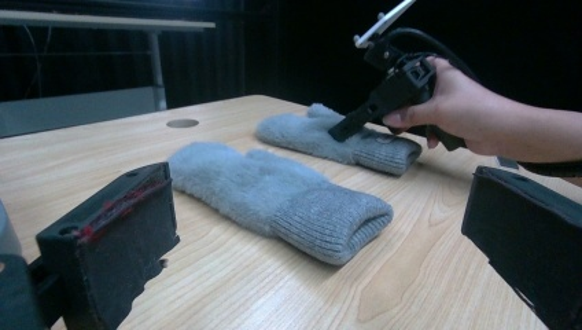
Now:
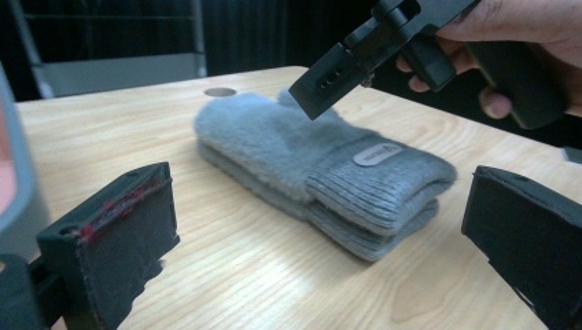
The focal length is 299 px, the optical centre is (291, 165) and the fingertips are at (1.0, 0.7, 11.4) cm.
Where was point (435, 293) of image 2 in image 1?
[395, 292]
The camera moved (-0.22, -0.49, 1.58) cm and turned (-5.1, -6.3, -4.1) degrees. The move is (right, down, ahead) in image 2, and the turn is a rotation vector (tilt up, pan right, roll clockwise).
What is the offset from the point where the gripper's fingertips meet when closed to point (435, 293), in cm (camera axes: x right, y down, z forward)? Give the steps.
In image 1: (395, 292)
Lens distortion: small
Without the rotation = (395, 292) rotated by (5.1, 6.3, 4.1) degrees = (420, 275)
Disparity in y = 275 - 293 = -18 px
Pixels from centre = 275 - 165 = 110 px
Depth = (focal length * move down - pixels from centre * move ahead) / disparity = (299 * (-0.49) - 110 * 1.58) / (-18) = (-146.51 - 173.8) / (-18) = -320.31 / (-18) = 17.8 cm
Right of the camera ≈ 8.7 cm
Down from the camera ≈ 7.7 cm
From the fingertips = (right, down, depth) - fingertips = (8.7, 7.7, 17.8) - (1.0, 0.7, 11.4) = (7.7, 7.0, 6.4) cm
Between the fingers? no
